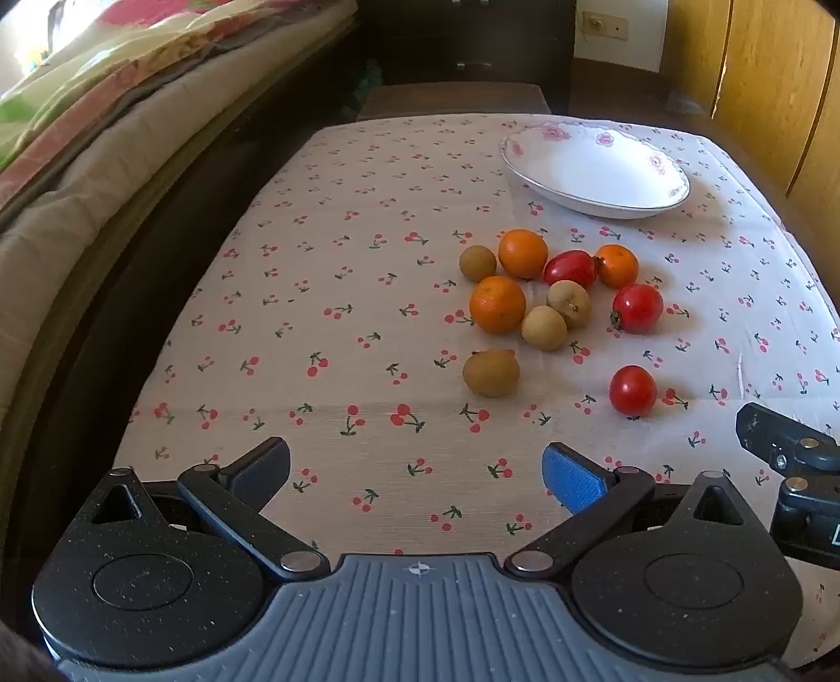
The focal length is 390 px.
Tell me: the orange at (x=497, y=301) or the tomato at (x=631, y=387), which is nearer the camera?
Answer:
The closer one is the tomato.
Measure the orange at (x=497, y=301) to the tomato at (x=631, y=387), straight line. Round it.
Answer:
It comes to 4 in.
